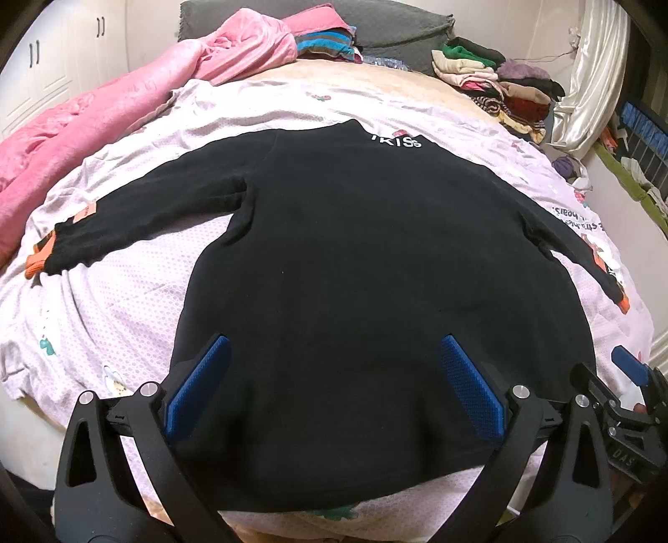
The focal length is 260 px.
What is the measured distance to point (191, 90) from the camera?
0.49 m

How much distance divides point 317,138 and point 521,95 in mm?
1841

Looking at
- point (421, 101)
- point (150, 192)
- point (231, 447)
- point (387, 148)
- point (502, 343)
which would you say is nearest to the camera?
point (231, 447)

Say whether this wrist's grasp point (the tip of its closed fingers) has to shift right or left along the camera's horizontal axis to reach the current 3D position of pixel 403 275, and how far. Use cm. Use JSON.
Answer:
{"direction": "right", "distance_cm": 5.9}

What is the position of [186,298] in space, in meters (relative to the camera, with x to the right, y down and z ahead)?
(-0.103, 0.023, 0.158)

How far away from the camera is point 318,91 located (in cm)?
57.6

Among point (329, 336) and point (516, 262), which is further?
point (516, 262)

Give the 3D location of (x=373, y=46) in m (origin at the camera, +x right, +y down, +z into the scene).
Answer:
(0.294, -1.640, 1.387)

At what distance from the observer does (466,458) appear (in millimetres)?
119

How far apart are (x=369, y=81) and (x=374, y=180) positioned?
2.911 feet

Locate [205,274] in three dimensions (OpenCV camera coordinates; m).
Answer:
(-0.093, 0.006, 0.170)

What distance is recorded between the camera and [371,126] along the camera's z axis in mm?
427

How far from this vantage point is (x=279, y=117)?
38.4cm

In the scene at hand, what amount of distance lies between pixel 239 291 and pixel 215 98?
51.7cm

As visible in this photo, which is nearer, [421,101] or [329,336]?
[329,336]

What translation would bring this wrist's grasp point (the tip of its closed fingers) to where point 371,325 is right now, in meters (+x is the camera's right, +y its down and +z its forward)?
(0.026, 0.006, 0.044)

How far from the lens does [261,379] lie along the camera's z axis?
0.457 ft

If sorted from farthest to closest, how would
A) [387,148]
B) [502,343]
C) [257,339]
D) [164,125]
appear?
[164,125] > [387,148] > [502,343] > [257,339]

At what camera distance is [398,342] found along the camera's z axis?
0.553 feet

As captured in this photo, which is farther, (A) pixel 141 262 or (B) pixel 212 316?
(A) pixel 141 262

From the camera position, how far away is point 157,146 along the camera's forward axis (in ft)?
1.01

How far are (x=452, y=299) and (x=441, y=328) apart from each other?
0.03m

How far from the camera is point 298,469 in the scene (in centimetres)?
11.1

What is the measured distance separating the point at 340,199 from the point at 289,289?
122mm

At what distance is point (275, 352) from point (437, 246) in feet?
0.59

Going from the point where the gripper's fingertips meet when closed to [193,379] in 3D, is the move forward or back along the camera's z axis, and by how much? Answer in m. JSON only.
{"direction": "back", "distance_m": 0.054}

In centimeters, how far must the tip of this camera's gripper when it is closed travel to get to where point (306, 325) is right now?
4.0
